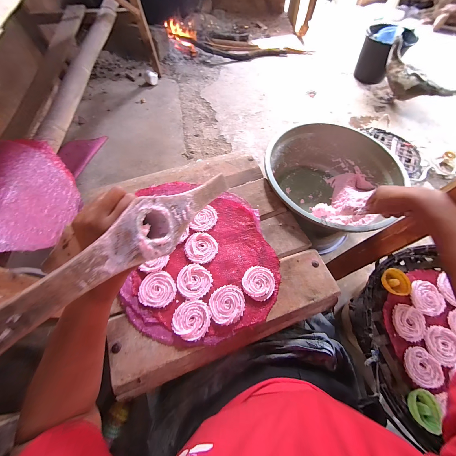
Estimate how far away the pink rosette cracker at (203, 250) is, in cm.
48.1
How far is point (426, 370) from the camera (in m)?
0.398
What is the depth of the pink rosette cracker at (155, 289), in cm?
43.4
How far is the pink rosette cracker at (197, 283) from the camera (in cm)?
44.4
